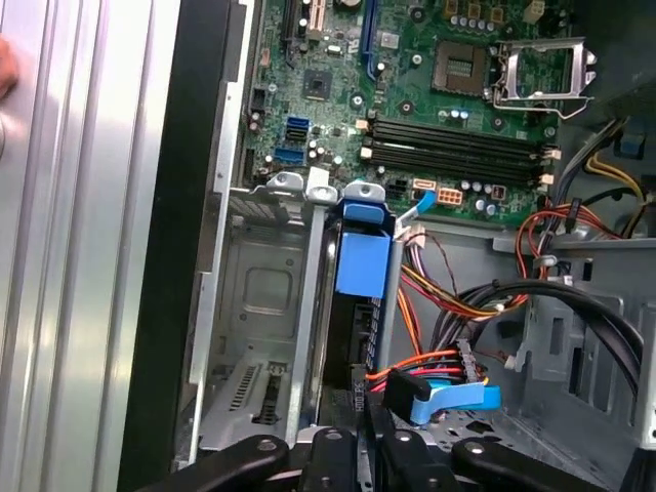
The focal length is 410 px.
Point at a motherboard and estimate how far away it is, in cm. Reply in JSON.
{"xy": [372, 89], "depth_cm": 31.7}
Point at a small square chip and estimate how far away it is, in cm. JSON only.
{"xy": [318, 82], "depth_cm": 31.3}
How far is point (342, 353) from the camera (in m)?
0.178
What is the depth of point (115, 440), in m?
0.322
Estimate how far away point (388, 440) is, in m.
0.113
